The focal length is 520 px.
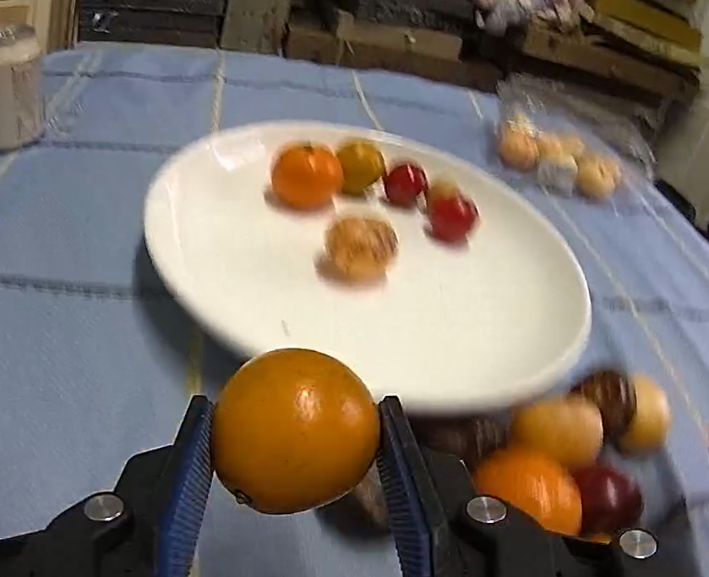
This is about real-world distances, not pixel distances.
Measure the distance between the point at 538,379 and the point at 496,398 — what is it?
30 millimetres

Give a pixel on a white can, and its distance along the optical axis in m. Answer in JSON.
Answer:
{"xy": [3, 96], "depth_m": 0.296}

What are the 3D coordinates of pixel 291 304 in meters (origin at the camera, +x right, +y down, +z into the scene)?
(-0.032, 0.008, 0.262)

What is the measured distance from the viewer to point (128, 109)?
0.415m

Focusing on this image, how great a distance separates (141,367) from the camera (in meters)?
0.218

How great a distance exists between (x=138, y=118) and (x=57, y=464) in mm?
328

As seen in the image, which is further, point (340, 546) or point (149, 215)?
point (149, 215)

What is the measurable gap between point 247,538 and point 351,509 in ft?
0.142

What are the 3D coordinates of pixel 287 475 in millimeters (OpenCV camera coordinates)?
(-13, 38, 100)

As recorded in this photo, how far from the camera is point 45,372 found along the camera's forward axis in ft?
0.657

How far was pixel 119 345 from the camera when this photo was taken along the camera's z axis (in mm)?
225

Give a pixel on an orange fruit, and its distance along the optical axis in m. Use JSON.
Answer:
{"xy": [295, 431], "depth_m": 0.102}

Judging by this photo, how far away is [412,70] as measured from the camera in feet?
4.355

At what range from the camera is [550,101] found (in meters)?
0.495

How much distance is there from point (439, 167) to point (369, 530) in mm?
274

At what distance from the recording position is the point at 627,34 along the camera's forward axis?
1.233 metres

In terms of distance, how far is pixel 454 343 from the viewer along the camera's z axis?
27.0 cm

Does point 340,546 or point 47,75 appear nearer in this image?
point 340,546

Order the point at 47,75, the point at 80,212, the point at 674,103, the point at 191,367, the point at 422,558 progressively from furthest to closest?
1. the point at 674,103
2. the point at 47,75
3. the point at 80,212
4. the point at 191,367
5. the point at 422,558

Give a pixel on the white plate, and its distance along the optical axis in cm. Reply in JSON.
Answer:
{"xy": [464, 329], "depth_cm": 28.0}
